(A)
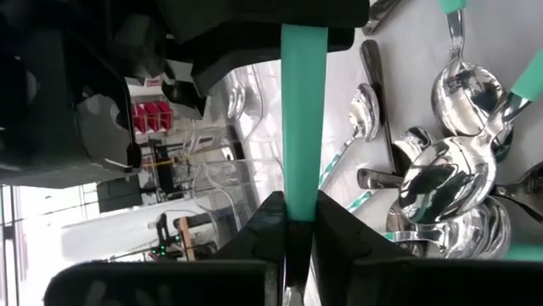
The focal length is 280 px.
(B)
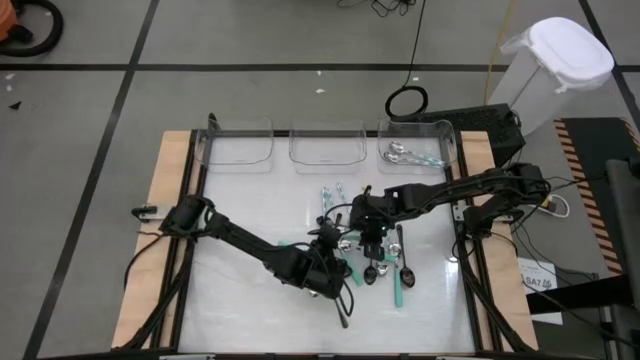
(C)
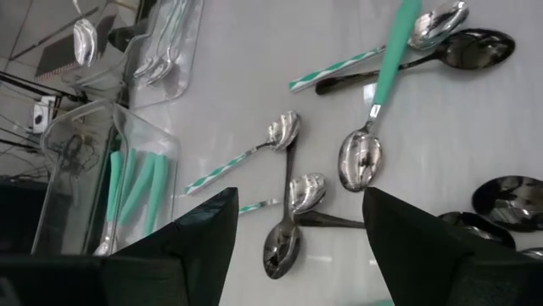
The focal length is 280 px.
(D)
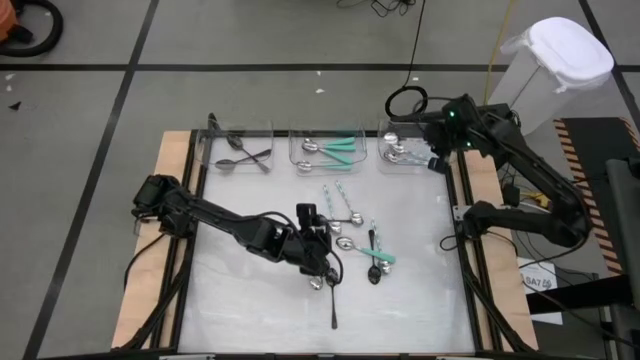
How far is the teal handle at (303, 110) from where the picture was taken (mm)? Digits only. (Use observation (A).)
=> 93
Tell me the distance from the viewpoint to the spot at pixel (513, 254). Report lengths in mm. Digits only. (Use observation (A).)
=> 132
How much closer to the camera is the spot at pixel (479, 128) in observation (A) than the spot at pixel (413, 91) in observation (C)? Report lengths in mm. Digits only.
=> 119
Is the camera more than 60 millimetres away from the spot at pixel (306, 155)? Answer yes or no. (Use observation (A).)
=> yes
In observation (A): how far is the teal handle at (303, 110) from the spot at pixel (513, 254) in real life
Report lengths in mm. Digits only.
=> 129
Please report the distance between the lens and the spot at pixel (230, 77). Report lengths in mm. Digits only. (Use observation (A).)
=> 494
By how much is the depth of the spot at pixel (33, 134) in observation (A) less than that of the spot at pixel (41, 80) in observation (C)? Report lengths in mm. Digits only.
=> 2997
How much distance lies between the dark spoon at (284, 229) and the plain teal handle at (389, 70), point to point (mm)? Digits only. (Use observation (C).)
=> 181
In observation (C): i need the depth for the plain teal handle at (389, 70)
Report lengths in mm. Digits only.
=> 257
